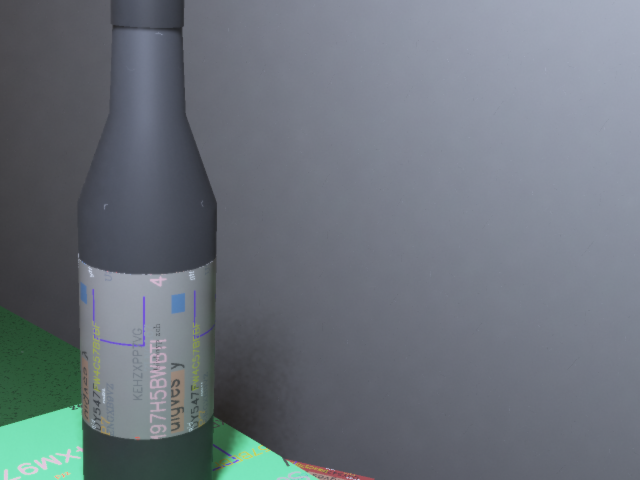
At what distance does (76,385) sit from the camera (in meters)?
0.774

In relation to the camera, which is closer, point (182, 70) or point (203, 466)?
point (182, 70)

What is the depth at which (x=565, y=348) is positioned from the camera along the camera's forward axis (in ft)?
1.909

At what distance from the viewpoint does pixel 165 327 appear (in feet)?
1.387

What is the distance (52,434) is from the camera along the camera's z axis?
1.705 ft

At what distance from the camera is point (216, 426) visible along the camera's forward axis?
53.7 cm

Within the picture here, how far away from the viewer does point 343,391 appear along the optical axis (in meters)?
0.722

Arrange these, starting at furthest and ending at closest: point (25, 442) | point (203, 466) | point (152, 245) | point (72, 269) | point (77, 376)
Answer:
point (72, 269)
point (77, 376)
point (25, 442)
point (203, 466)
point (152, 245)

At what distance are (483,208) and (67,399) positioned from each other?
349 mm

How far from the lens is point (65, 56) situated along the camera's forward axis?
0.914m

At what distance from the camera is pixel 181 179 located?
0.415 m

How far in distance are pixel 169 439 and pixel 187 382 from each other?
0.087ft

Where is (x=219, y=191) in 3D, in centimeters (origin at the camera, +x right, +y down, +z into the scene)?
(-7.9, -3.8, 78.6)

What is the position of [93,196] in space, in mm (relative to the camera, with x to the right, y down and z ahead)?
(-94, -18, 415)

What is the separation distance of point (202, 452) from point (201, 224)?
108 mm

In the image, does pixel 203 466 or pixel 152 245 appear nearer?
pixel 152 245

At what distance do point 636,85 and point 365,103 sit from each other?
19.3cm

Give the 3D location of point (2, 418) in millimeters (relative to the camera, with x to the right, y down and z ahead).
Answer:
(-226, 127, 715)

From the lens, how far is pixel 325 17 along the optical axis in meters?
0.675

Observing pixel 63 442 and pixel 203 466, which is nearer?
pixel 203 466

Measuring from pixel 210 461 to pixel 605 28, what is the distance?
11.89 inches

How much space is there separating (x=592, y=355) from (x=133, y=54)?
1.037ft

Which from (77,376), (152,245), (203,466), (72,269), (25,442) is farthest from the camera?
(72,269)
